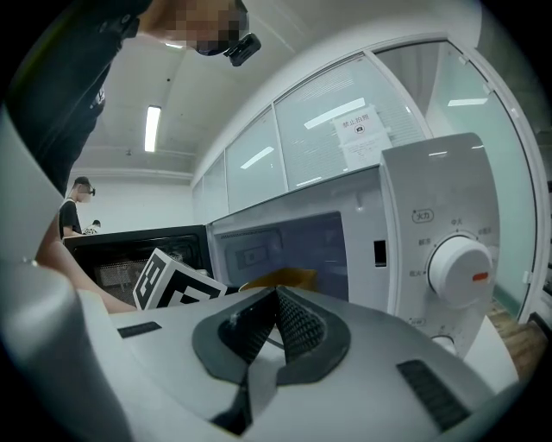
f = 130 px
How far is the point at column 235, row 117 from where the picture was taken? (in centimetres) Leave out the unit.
165.6

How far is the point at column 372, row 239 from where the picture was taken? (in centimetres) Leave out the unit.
9.7

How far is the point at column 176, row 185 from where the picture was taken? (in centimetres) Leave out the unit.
298.1

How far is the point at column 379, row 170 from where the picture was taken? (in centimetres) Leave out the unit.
8.5

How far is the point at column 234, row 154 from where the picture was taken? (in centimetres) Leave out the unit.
166.3

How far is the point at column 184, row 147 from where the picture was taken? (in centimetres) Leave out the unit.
278.9

